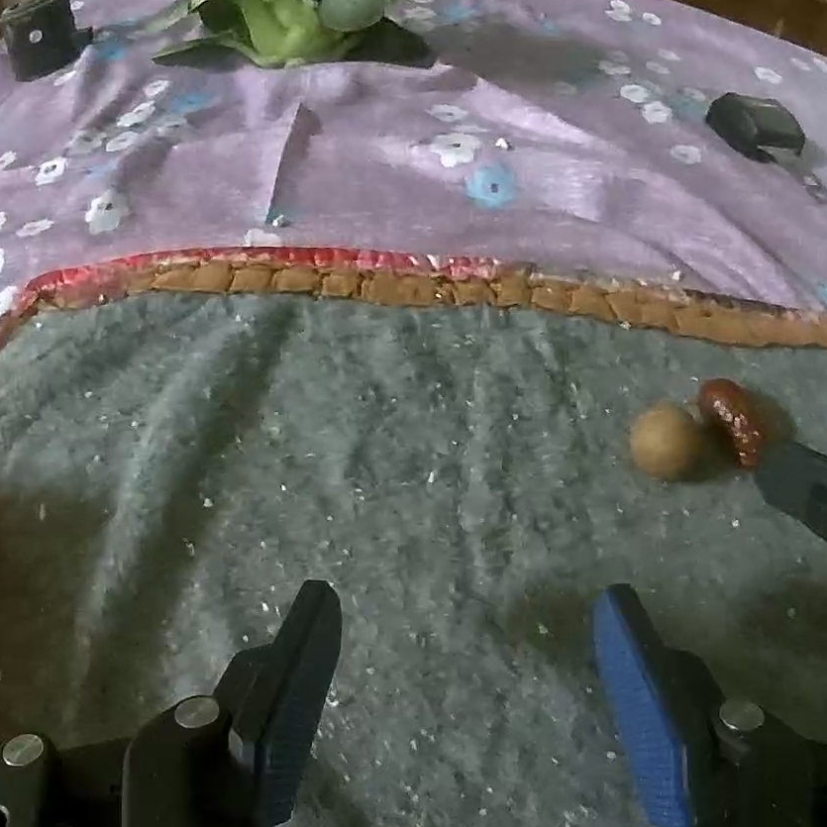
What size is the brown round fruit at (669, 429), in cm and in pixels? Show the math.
Physical span ≈ 2.1 cm
Edges: (655, 476), (678, 405)
Span in the image = √((678 - 655)² + (476 - 405)²) = 75 px
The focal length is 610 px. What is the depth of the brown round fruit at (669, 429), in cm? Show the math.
Depth = focal length · physical span / span in the image = 610 · 2.1 / 75 = 17.1 cm
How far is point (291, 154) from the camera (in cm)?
24.6
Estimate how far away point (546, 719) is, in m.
0.139
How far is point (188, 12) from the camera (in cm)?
23.2
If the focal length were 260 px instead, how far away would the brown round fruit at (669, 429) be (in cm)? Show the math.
Depth = focal length · physical span / span in the image = 260 · 2.1 / 75 = 7.3 cm
